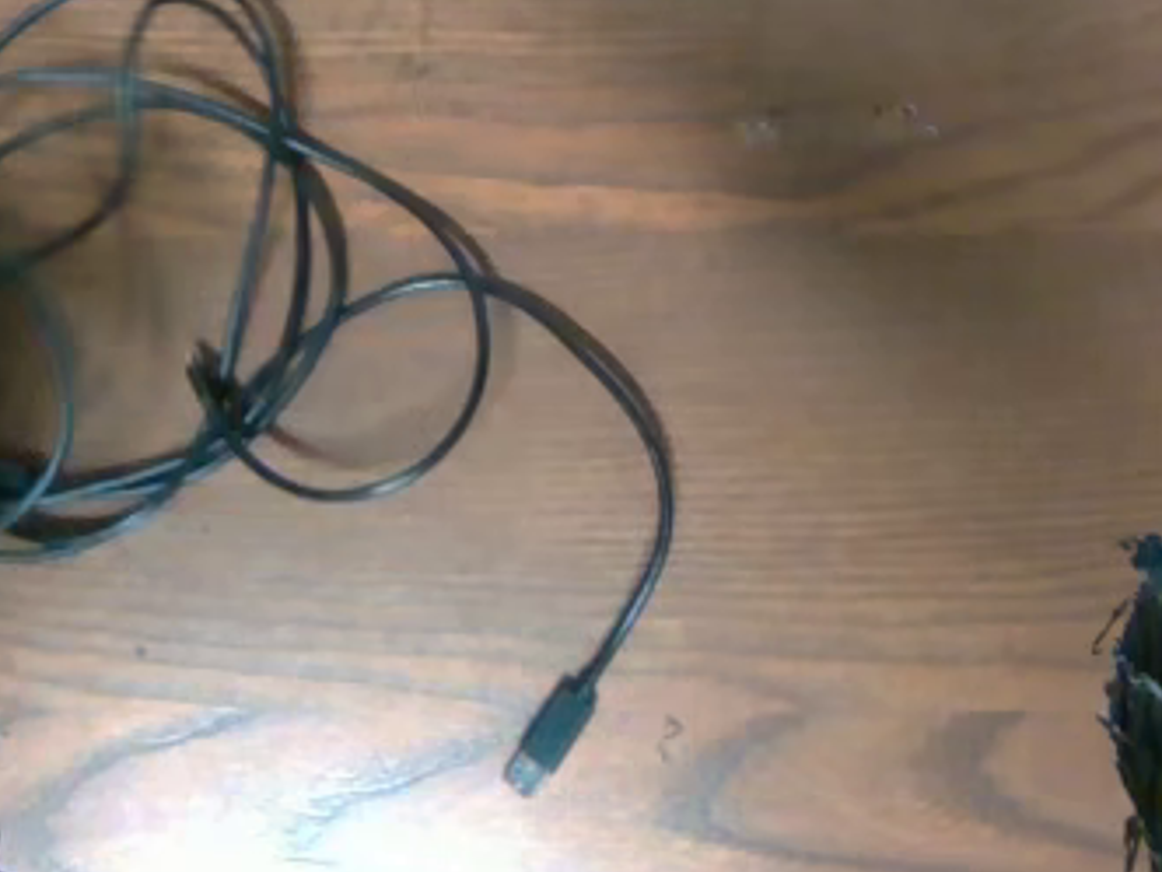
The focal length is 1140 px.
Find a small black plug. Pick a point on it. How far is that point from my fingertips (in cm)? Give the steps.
Where the fingertips would meet: at (508, 716), depth ≈ 9.5 cm
Small black plug: at (558, 726), depth ≈ 40.0 cm
Forward = object depth - fingertip depth = 40.0 - 9.5 = 30.5 cm
Right of the fingertips ≈ 1.7 cm
Down from the fingertips ≈ 11.6 cm
Straight-line distance = √(forward² + right² + down²) = √(30.5² + 1.7² + 11.6²) = 32.7 cm
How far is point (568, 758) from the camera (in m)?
0.402
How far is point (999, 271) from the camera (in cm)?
44.2
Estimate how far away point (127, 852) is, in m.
0.398
